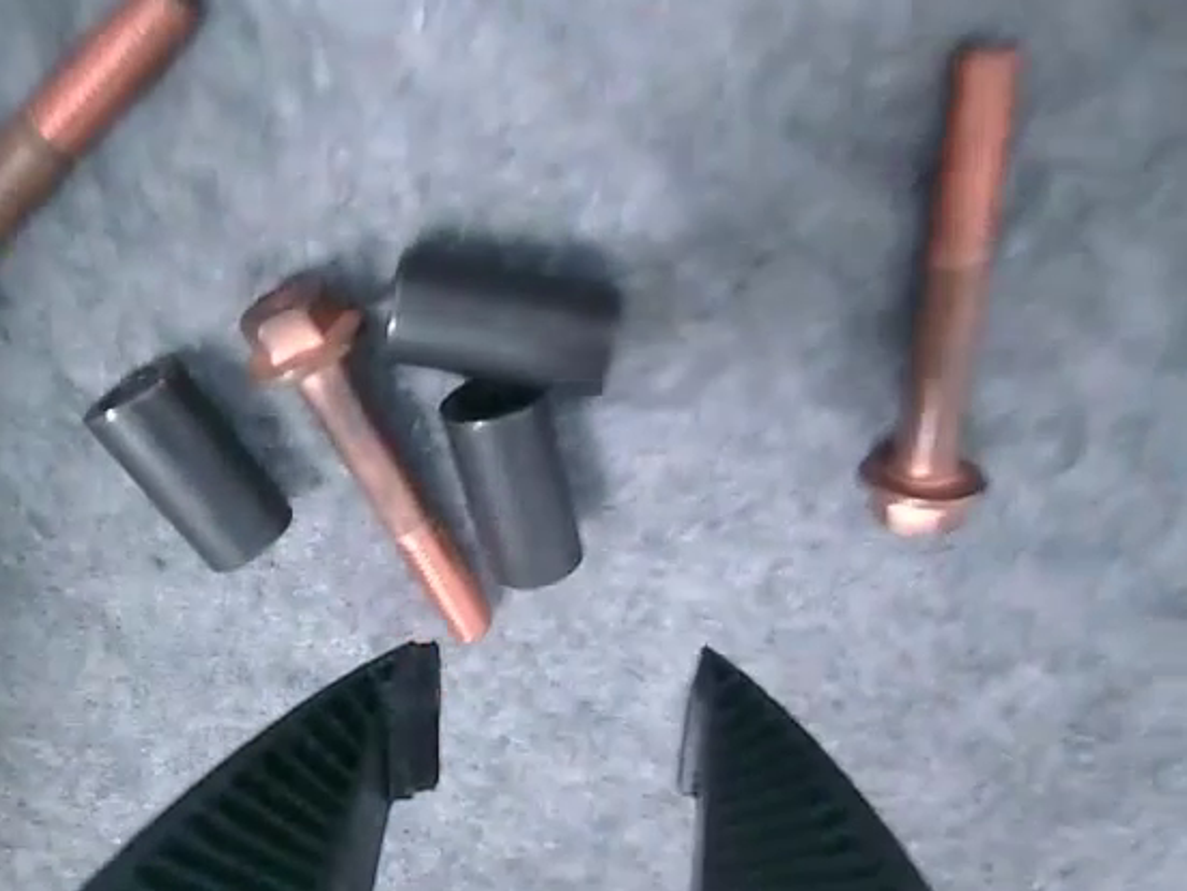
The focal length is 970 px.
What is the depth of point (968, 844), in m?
0.23
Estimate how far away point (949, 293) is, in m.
0.15
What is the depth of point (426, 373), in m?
0.17
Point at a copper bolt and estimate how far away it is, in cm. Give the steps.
Pixel: (921, 483)
Edge pixels: (918, 533), (957, 55)
Apparent size = sqrt((957 - 918)^2 + (533 - 55)^2) = 480 px
Real size ≈ 7.3 cm
Depth = focal length * real size / apparent size = 970 * 7.3 / 480 = 14.8 cm
